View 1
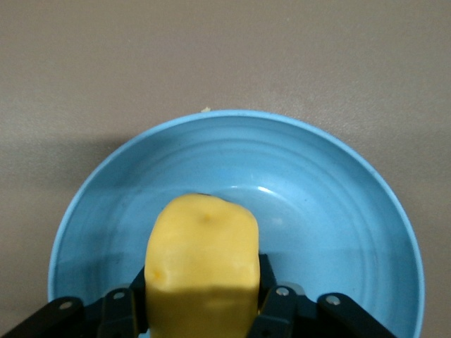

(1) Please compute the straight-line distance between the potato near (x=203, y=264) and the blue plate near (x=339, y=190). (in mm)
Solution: 82
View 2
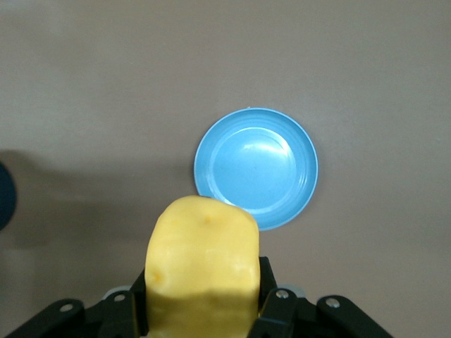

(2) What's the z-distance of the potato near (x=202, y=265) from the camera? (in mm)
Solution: 122
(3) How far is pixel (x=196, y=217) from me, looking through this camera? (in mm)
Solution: 133
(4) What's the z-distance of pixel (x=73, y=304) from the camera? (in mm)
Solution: 109
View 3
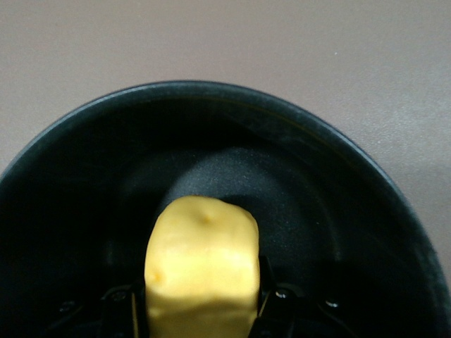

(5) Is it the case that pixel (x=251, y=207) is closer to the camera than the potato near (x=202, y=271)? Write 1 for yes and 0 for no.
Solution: 0
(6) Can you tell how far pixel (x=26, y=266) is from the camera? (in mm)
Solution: 115
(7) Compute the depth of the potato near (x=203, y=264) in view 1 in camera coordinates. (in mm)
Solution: 119
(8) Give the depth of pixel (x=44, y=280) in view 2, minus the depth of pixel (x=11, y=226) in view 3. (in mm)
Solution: 387
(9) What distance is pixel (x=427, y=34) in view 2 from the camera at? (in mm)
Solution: 428
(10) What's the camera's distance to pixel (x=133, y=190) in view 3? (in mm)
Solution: 168
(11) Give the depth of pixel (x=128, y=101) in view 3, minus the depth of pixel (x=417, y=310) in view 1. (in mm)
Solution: -49
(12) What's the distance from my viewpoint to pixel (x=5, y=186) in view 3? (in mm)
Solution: 94
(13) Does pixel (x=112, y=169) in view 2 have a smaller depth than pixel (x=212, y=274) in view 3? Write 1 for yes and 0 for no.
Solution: 0
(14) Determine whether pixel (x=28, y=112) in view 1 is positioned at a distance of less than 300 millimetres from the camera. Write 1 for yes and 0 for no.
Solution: 1
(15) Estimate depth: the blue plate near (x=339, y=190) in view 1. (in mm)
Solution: 146
